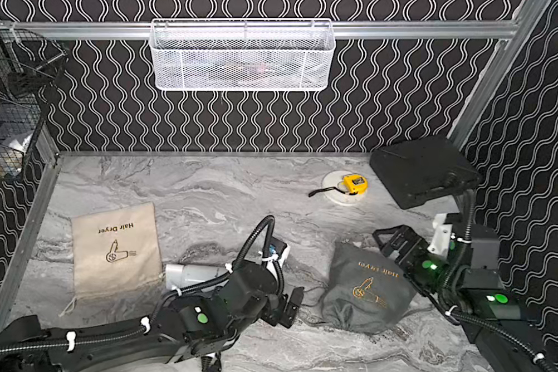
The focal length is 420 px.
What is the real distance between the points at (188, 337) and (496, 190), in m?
0.899
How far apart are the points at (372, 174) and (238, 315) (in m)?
0.749
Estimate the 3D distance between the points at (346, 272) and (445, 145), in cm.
52.5
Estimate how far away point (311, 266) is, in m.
1.001
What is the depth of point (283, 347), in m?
0.878
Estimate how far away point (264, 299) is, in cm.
59.3
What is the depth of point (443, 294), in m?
0.614
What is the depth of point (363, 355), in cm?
86.9
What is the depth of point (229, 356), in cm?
86.7
